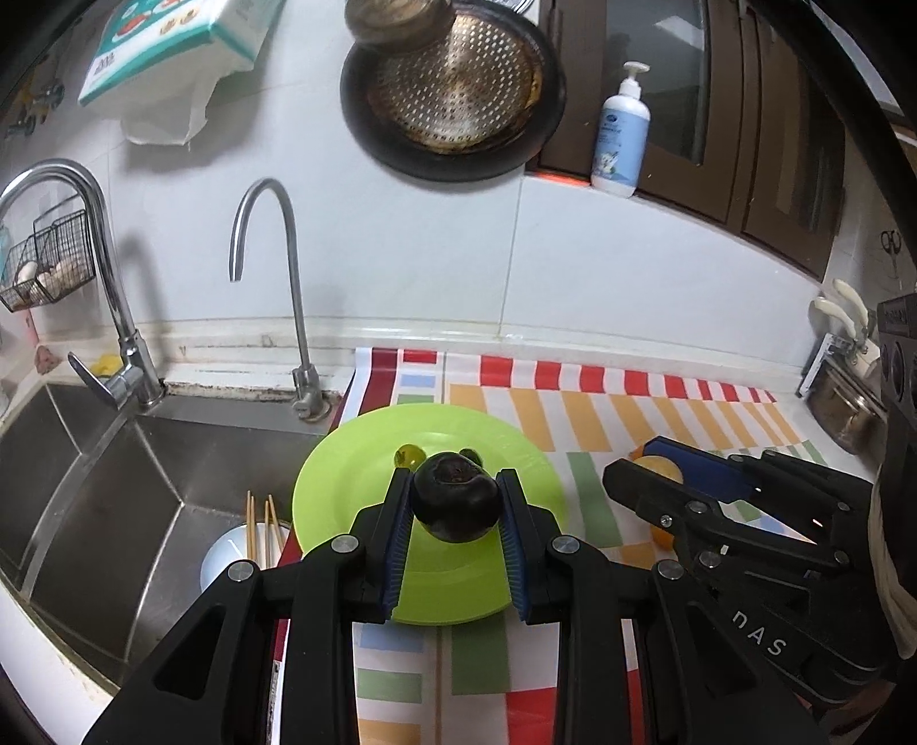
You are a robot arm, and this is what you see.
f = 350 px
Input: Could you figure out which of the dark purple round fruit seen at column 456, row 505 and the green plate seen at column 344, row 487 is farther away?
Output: My answer is the green plate.
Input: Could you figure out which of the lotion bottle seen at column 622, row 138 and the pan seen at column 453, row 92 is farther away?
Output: My answer is the lotion bottle.
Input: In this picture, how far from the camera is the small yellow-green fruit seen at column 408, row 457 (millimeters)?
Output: Roughly 288 mm.
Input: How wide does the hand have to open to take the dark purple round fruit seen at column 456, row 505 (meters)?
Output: Probably around 0.026 m.
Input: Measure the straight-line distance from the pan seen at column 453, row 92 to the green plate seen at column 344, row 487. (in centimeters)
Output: Roughly 36.8 cm in a straight line.
